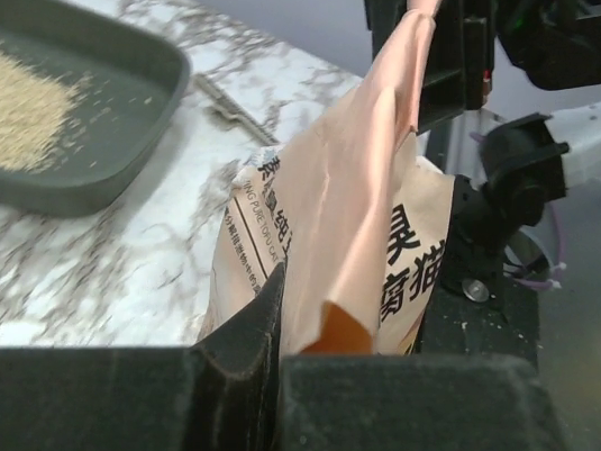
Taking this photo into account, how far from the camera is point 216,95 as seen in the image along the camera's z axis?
0.549 meters

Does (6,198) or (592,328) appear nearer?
(6,198)

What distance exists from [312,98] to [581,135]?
343 millimetres

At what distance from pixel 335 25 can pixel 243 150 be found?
32.7 cm

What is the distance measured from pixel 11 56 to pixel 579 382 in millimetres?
690

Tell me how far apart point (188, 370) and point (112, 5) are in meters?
0.720

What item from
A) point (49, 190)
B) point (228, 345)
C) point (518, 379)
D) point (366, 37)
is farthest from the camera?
point (366, 37)

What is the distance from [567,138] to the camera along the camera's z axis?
0.393 metres

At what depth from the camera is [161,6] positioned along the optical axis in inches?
26.01

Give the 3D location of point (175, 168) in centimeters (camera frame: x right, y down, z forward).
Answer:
(-12.9, -6.0, 45.9)

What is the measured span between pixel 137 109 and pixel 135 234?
173 mm

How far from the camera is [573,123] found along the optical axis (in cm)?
40.1

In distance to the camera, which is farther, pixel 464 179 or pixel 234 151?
pixel 464 179

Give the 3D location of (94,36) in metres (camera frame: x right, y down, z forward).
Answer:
(-0.234, -0.215, 0.500)

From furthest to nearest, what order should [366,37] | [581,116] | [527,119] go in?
1. [366,37]
2. [527,119]
3. [581,116]

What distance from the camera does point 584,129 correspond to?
39.1cm

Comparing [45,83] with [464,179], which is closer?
[45,83]

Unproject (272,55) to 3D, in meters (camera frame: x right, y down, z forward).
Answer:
(-0.042, -0.255, 0.659)

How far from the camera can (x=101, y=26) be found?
0.491m

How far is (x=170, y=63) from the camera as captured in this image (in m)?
0.496

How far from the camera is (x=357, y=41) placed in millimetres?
704

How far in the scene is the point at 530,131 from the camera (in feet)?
1.378

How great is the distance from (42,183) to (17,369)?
0.340 meters
